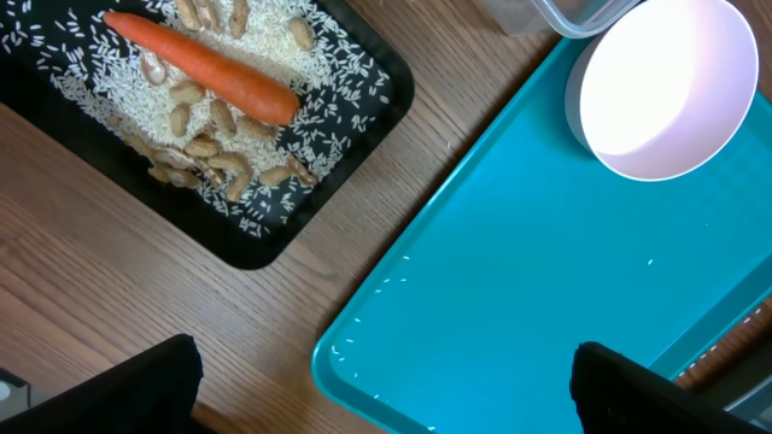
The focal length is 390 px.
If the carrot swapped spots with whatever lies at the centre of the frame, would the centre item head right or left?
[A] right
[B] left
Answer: B
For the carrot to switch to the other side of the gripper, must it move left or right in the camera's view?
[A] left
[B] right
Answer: B
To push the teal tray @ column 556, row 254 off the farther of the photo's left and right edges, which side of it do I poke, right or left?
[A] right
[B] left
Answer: A
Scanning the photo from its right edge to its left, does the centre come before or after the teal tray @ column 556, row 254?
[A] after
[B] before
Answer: A
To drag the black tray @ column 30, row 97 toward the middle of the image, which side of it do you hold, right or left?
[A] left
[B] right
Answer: B
